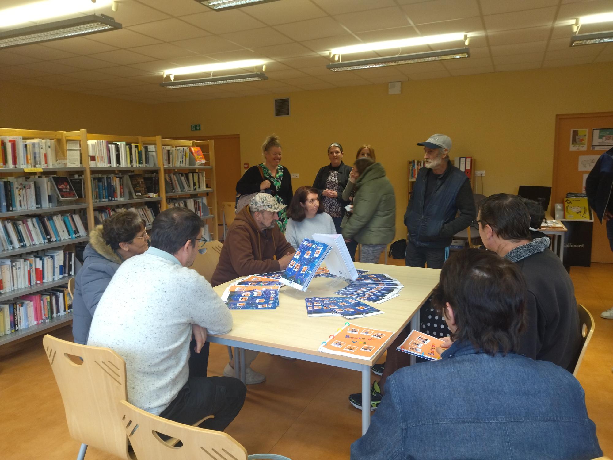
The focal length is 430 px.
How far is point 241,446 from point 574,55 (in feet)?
20.6

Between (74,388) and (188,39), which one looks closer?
(74,388)

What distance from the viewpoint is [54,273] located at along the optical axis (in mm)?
3670

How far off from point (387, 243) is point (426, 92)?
13.3 feet

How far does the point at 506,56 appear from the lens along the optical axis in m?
5.41

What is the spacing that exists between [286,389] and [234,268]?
0.88 m

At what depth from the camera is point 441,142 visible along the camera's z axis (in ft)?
10.5

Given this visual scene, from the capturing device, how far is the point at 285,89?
750 centimetres

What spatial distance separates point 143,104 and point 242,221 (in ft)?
24.0

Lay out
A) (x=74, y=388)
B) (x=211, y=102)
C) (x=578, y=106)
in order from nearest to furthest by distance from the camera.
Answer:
1. (x=74, y=388)
2. (x=578, y=106)
3. (x=211, y=102)

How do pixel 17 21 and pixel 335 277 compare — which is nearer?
pixel 335 277

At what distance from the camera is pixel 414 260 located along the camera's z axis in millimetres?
3531

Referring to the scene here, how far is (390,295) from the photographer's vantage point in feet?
7.48

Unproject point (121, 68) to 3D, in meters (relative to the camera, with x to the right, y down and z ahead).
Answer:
(-2.53, -2.21, 5.84)

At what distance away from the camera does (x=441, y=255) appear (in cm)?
336

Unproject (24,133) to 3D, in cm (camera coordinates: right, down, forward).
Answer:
(-240, -82, 362)

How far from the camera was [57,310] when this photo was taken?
369cm

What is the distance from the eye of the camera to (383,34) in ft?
14.8

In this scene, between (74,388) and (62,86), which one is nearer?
(74,388)

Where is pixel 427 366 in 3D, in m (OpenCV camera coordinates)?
(0.29, 0.33, 1.02)

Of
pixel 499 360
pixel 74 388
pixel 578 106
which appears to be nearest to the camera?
pixel 499 360

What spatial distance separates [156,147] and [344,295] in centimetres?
356

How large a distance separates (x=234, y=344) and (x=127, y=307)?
1.56ft
